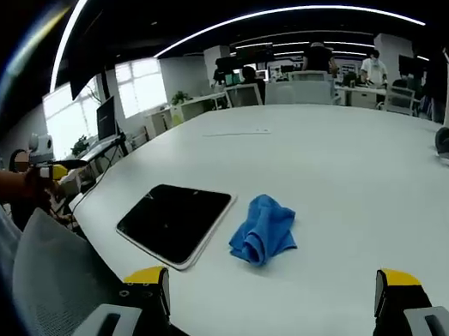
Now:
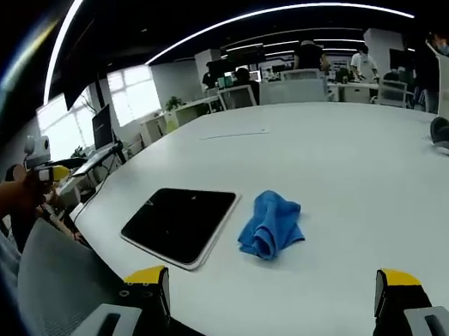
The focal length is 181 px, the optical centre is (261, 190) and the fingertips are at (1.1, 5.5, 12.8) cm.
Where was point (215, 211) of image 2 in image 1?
[211, 211]
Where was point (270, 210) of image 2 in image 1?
[263, 216]
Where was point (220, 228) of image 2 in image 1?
[212, 229]
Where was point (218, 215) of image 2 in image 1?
[213, 216]
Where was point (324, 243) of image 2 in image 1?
[317, 249]
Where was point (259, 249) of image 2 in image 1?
[249, 254]
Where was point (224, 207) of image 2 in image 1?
[219, 209]
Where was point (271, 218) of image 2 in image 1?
[264, 223]
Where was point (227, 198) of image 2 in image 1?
[222, 199]
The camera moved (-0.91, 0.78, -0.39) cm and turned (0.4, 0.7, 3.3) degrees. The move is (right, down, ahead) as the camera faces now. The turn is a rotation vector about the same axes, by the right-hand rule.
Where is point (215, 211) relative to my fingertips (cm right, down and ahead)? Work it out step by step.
Same point in image 1: (211, 211)
Lens distortion: small
Without the rotation = (211, 211) rotated by (-0.4, -0.7, -3.3) degrees = (210, 215)
Disparity in x = 210 - 215 = -5 px, too small to triangulate
Depth by eye ≈ 29.1 cm
Right of the camera ≈ -7.6 cm
Down from the camera ≈ 3.4 cm
Offset = (right, down, depth) - fingertips = (-7.6, 3.4, 29.1) - (1.1, 5.5, 12.8) = (-8.7, -2.1, 16.3) cm
Between the fingers? no
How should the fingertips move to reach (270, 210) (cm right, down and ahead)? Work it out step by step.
Same point in image 1: (263, 216)
Lens distortion: small
Without the rotation = (263, 216) rotated by (-0.4, -0.7, -3.3) degrees = (262, 217)
Disparity in x = 262 - 270 = -8 px, too small to triangulate
Depth by eye ≈ 22.8 cm
Right of the camera = (x - centre x) × depth / focal length = (270 - 261) × 22.8 / 181 = 1.1 cm
Down from the camera = (y - centre y) × depth / focal length = (210 - 190) × 22.8 / 181 = 2.5 cm
Offset = (right, down, depth) - fingertips = (1.1, 2.5, 22.8) - (1.1, 5.5, 12.8) = (0.0, -3.0, 10.0) cm
Between the fingers? no
